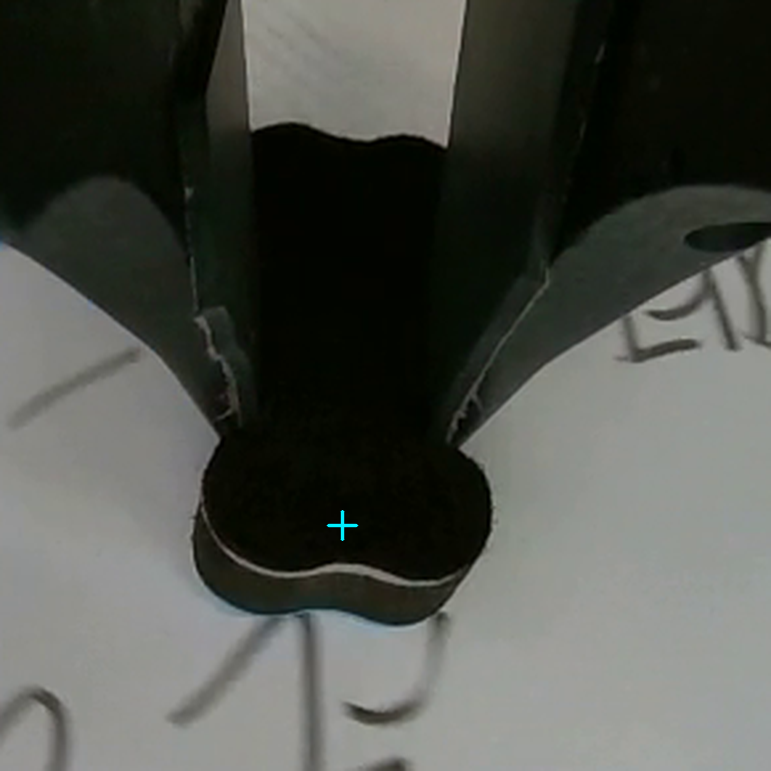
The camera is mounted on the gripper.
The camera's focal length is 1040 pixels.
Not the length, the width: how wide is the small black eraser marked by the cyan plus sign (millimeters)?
~38 mm.
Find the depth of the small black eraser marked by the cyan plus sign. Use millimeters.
~132 mm.
